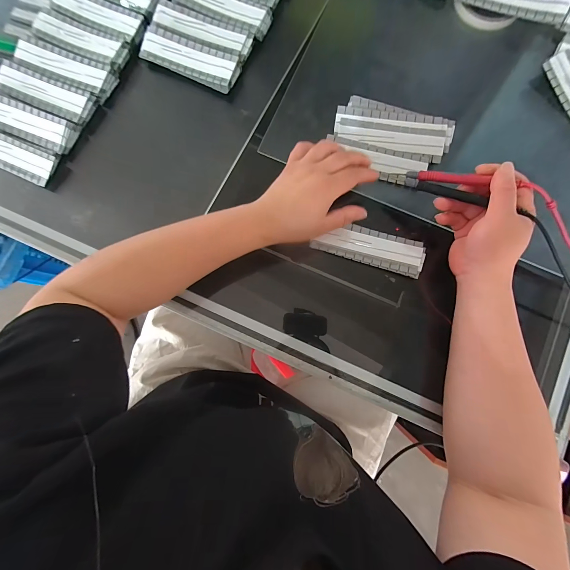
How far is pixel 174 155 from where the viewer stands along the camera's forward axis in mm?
382

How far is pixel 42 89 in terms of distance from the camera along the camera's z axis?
36.6 cm

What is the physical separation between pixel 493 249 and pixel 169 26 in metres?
0.476

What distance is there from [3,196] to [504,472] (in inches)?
24.59

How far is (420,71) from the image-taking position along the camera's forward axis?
1.193ft

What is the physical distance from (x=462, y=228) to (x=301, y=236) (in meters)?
0.181

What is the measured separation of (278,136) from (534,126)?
1.020 feet

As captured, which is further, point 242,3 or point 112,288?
point 242,3

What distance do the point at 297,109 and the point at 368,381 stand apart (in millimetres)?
344

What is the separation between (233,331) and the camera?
1.087 feet

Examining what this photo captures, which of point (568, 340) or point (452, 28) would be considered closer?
point (568, 340)

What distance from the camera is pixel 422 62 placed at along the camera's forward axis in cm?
36.5

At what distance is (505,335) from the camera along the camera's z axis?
0.869ft

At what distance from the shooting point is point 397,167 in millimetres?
340

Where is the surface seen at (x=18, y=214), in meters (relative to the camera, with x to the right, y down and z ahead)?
(-0.339, -0.090, 0.360)

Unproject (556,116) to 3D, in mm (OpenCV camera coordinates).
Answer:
(331, -205, 346)

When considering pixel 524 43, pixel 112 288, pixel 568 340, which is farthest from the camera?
pixel 524 43

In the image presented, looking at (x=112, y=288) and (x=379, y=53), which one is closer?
(x=112, y=288)

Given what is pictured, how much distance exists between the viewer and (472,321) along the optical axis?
27.6 centimetres

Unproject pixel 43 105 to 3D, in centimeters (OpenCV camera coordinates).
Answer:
(-31.0, -23.1, 36.4)

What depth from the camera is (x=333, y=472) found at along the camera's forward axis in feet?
0.794

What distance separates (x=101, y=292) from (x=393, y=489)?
1.154 metres

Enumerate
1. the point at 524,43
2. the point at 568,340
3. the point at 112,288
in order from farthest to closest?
1. the point at 524,43
2. the point at 568,340
3. the point at 112,288
